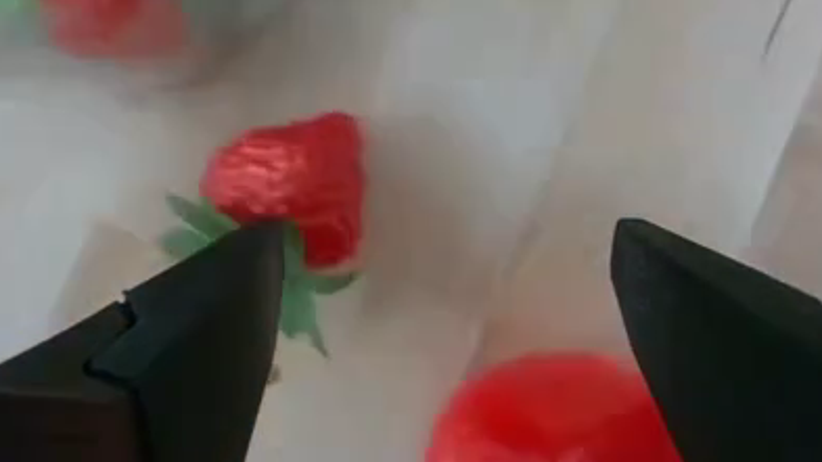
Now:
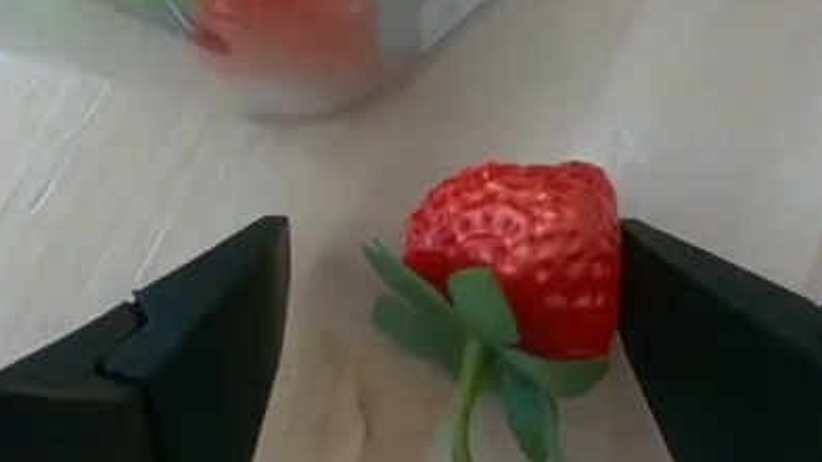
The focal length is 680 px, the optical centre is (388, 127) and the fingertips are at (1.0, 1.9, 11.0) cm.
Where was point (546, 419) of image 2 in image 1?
[304, 307]
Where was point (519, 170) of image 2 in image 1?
[274, 131]
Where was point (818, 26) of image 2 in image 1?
[552, 2]
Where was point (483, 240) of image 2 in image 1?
[239, 189]
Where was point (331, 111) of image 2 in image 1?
[179, 84]
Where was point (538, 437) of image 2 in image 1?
[294, 320]
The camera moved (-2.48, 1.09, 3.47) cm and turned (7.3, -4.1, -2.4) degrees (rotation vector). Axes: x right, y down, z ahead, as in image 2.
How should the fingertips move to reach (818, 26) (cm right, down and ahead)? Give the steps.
In image 1: (552, 2)
Lens distortion: small
With the camera's turn undone = (552, 2) rotated by (-7.3, 4.1, 2.4) degrees = (605, 96)
Disparity in x = 605 - 818 = -213 px
Pixels from centre = 605 - 388 = 217 px
Depth = (focal length * move right - pixels from centre * move ahead) / disparity = (680 * (-2.48) - 217 * 3.47) / (-213) = (-1686.4 - 752.99) / (-213) = -2439.39 / (-213) = 11.5 cm
Right of the camera = (x - centre x) * depth / focal length = (818 - 388) * 11.5 / 680 = 7.3 cm
Down from the camera = (y - centre y) * depth / focal length = (26 - 127) * 11.5 / 680 = -1.7 cm
From the fingertips = (right, down, depth) - fingertips = (7.3, -1.7, 11.5) - (1.0, 1.9, 11.0) = (6.3, -3.6, 0.5) cm
Would the fingertips close on that exact spot? no
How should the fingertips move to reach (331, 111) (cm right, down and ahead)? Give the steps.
In image 1: (179, 84)
Lens distortion: small
With the camera's turn undone = (179, 84) rotated by (-7.3, 4.1, 2.4) degrees = (231, 163)
Disparity in x = 231 - 331 = -100 px
Pixels from centre = 231 - 388 = -157 px
Depth = (focal length * move right - pixels from centre * move ahead) / disparity = (680 * (-2.48) - (-157) * 3.47) / (-100) = (-1686.4 - (-544.79)) / (-100) = -1141.61 / (-100) = 11.4 cm
Right of the camera = (x - centre x) * depth / focal length = (331 - 388) * 11.4 / 680 = -1.0 cm
Down from the camera = (y - centre y) * depth / focal length = (111 - 127) * 11.4 / 680 = -0.3 cm
From the fingertips = (right, down, depth) - fingertips = (-1.0, -0.3, 11.4) - (1.0, 1.9, 11.0) = (-2.0, -2.2, 0.4) cm
Would the fingertips close on that exact spot? no
